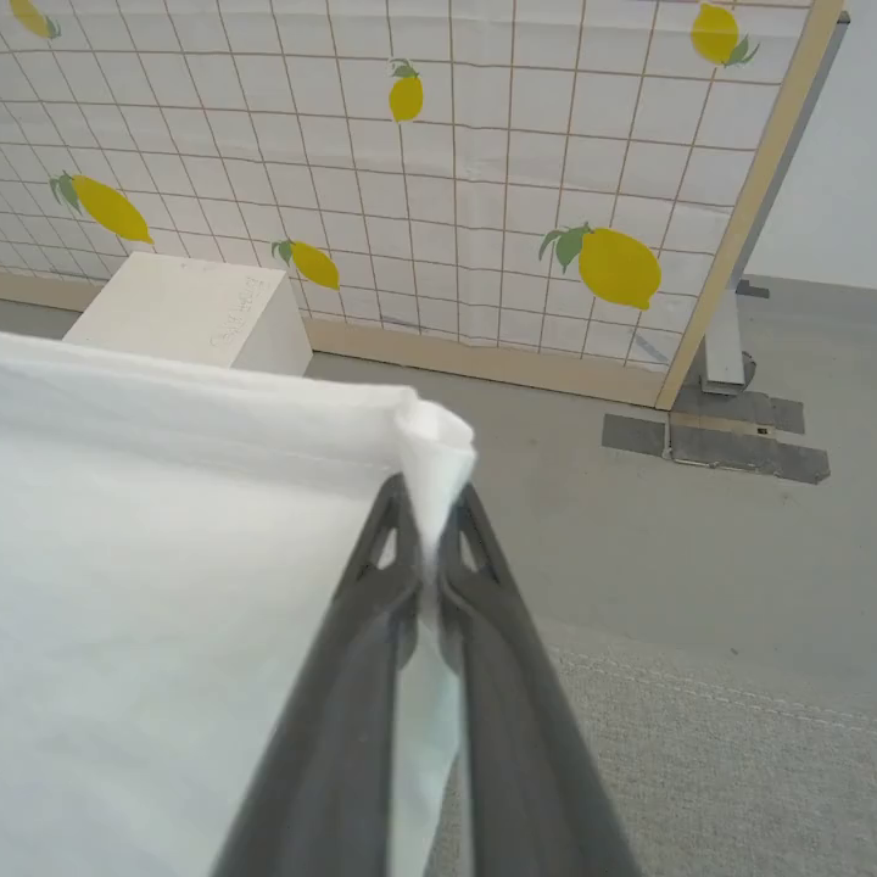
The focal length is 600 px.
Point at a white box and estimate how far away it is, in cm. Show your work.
Position in the image: (184, 308)
Opposite edges: (94, 298), (302, 324)
Size in pixels = sqrt((302 - 94)^2 + (324 - 298)^2) = 210 px
Real size ≈ 25.3 cm
Distance = focal length * real size / size in pixels = 600 * 25.3 / 210 = 72.3 cm
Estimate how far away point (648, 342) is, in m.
0.65
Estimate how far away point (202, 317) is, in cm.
69.2
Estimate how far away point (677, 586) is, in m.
0.61
